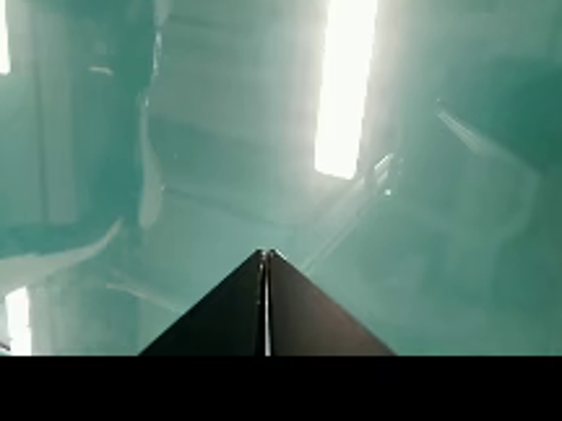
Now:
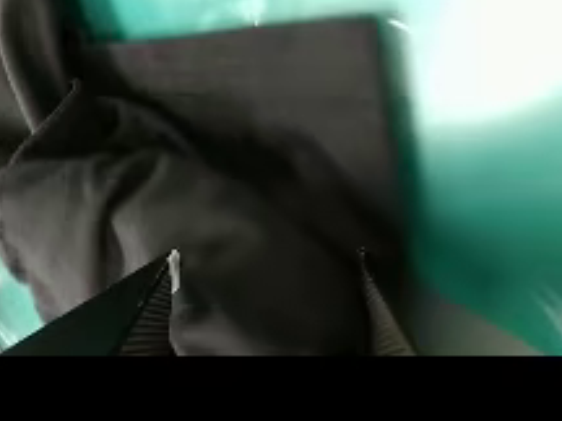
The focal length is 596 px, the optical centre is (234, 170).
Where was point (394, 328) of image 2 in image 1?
on the gripper
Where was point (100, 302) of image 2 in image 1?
on the gripper
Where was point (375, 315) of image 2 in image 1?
on the gripper
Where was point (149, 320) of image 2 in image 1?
on the gripper
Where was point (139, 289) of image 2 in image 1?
on the gripper
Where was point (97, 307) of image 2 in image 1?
on the gripper
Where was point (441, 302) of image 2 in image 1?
on the gripper
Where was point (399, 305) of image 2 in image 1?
on the gripper
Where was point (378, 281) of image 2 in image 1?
on the gripper
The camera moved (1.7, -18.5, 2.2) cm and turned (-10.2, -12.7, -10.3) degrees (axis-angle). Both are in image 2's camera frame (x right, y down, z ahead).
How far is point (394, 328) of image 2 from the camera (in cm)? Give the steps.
In image 1: it moves with the camera, so can't triangulate
Depth ≈ 15.3 cm
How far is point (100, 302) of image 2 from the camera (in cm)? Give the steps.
In image 1: it moves with the camera, so can't triangulate
Depth ≈ 15.3 cm
